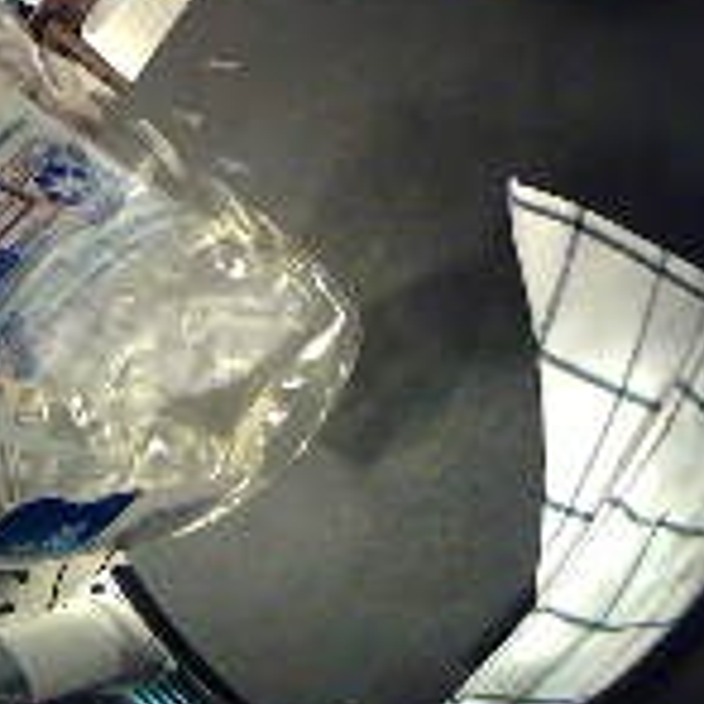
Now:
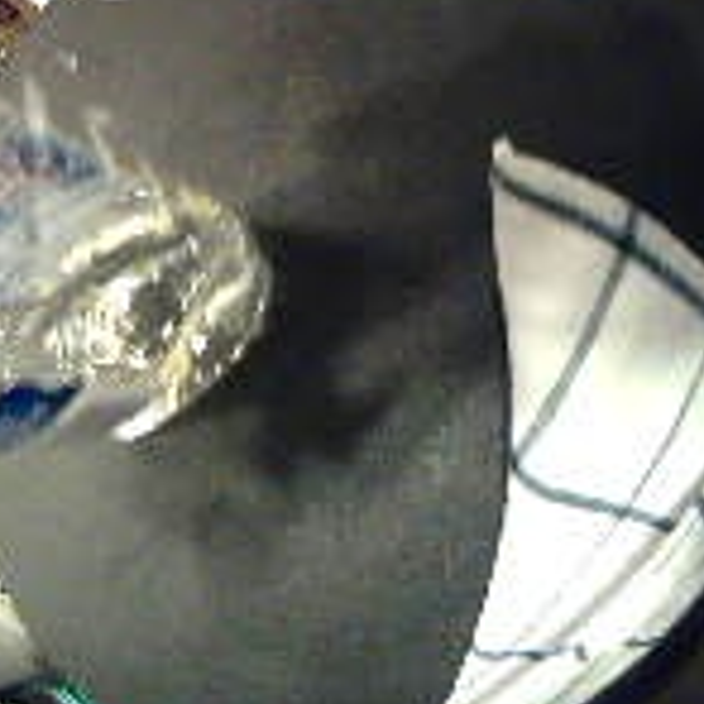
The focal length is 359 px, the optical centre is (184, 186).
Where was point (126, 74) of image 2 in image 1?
[241, 127]
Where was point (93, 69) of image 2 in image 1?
[207, 121]
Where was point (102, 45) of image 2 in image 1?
[212, 103]
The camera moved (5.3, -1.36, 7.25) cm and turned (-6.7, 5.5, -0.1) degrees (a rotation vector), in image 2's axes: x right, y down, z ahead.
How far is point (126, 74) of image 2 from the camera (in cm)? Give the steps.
Match in image 1: (241, 127)
Lens distortion: small
Without the rotation = (241, 127) rotated by (6.7, -5.5, 0.1) degrees = (207, 84)
Shift in x = 207 - 126 = 81 px
Pixels from centre = 207 - 184 = 23 px
Depth = (focal length · move right - pixels from centre · move ahead) / shift = (359 · 5.3 - 23 · 7.25) / 81 = (1902.7 - 166.75) / 81 = 1735.95 / 81 = 21.4 cm
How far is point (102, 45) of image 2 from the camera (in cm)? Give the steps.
Match in image 1: (212, 103)
Lens distortion: too large to triangulate
Depth ≈ 24.2 cm
